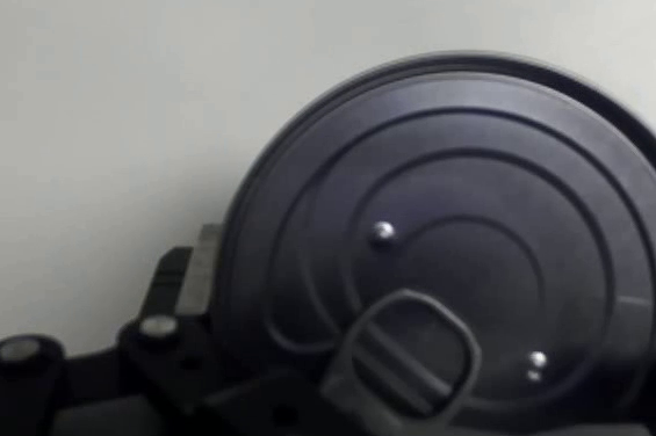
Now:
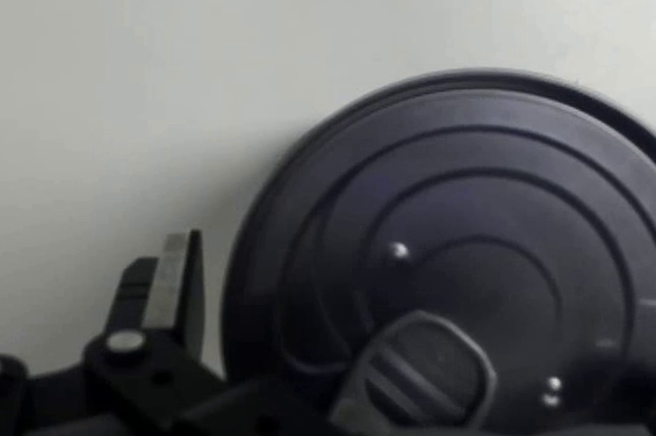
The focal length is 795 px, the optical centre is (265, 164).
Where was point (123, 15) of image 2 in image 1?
[155, 49]
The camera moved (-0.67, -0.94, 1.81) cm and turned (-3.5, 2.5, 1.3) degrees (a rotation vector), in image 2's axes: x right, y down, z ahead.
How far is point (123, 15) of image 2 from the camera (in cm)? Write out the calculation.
Same point in image 1: (155, 49)
Lens distortion: small
With the camera's turn undone = (155, 49) rotated by (3.5, -2.5, -1.3) degrees = (115, 1)
Parallax in y = 1 - 15 = -14 px
Pixels from centre = 1 - 164 = -163 px
Depth = (focal length * move down - pixels from centre * move ahead) / parallax = (795 * (-0.94) - (-163) * 1.81) / (-14) = (-747.3 - (-295.03)) / (-14) = -452.27 / (-14) = 32.3 cm
